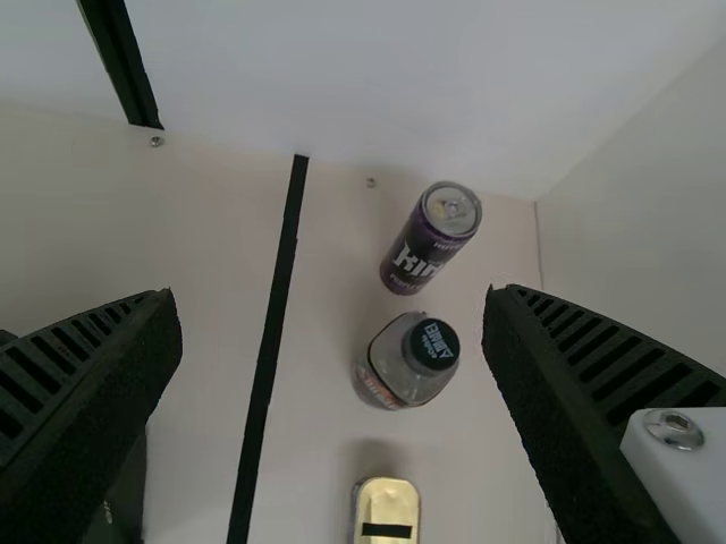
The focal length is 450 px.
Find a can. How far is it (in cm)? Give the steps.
Position in the image: (430, 240)
Edge pixels: (404, 225), (454, 254)
Span in the image = √((454 − 404)² + (254 − 225)²) = 58 px
Physical span ≈ 5.2 cm
Distance from the camera = focal length × physical span ÷ span in the image = 450 × 5.2 ÷ 58 = 40.3 cm
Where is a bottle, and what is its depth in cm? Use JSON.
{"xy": [397, 367], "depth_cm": 33.6}
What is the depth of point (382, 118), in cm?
47.8
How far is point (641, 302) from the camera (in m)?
0.395
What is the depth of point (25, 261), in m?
0.437
